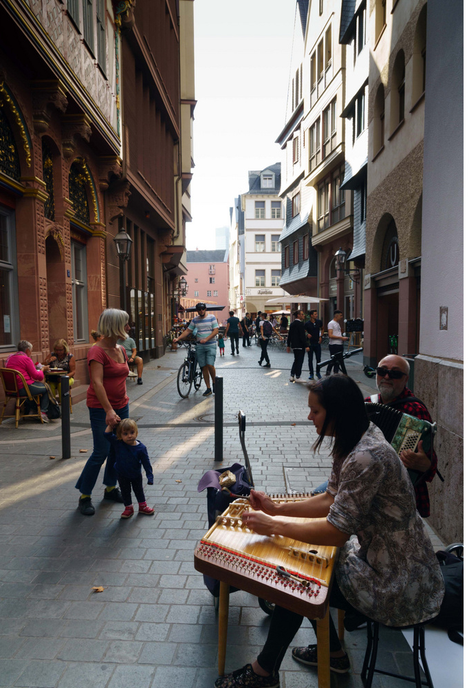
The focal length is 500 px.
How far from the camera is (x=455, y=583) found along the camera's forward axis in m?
2.55

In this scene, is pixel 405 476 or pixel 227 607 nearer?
pixel 405 476

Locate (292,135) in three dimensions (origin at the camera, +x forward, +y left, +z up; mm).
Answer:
(35848, -4174, 15012)

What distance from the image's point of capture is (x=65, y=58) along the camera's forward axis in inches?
378

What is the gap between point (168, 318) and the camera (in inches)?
1333

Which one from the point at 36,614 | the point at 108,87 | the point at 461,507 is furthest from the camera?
the point at 108,87

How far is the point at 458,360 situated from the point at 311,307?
102ft

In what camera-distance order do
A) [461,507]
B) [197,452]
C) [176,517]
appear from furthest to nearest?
1. [197,452]
2. [176,517]
3. [461,507]

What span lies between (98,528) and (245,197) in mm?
59679

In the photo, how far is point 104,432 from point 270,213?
59033mm

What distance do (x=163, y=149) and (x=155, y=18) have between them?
509 centimetres

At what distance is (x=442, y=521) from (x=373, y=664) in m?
2.07

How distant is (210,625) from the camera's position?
300cm

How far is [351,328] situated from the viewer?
57.0 feet

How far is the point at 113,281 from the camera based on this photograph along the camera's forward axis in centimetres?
1486

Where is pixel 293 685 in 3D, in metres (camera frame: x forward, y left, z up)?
(2.52, -0.30, -1.74)

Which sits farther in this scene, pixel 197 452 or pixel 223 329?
pixel 223 329

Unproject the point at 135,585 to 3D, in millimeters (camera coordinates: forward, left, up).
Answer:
(3412, 689, -1675)

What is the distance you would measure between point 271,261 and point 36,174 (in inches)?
2088

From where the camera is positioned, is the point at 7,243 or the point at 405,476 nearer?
the point at 405,476

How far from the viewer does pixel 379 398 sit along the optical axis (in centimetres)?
373

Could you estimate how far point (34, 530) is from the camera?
4.29m

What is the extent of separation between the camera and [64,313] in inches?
440
